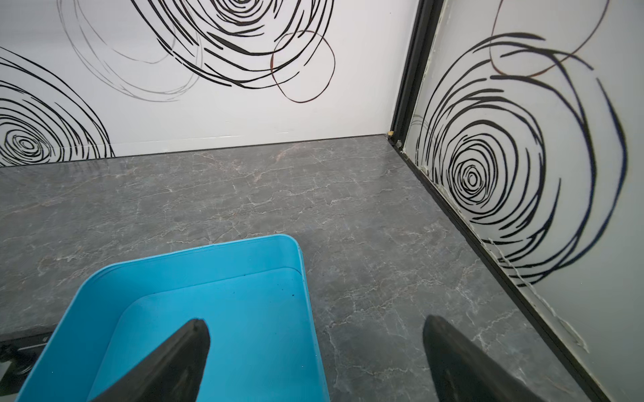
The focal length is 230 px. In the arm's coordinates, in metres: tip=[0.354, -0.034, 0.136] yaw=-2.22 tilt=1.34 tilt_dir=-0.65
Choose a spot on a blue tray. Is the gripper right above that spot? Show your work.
Blue tray: at (209, 257)
Where the gripper would land: (315, 400)
Offset right in the image ≈ -0.101 m
Offset up in the image ≈ 0.094 m
Image right, in the arm's axes = (cos(yaw), sin(yaw)) = (cos(-2.22), sin(-2.22)) = (-0.605, -0.797)
Image up, in the arm's axes = (-sin(yaw), cos(yaw)) = (0.797, -0.605)
Move = offset right × image right + offset up × image up = -0.101 × (-0.605, -0.797) + 0.094 × (0.797, -0.605) = (0.136, 0.024) m
New position = tip + move = (0.354, -0.034) + (0.136, 0.024) = (0.490, -0.010) m
Length of the move = √(0.136² + 0.024²) = 0.138 m
Lined up (within 0.02 m)? 0.138 ≥ 0.02, so no
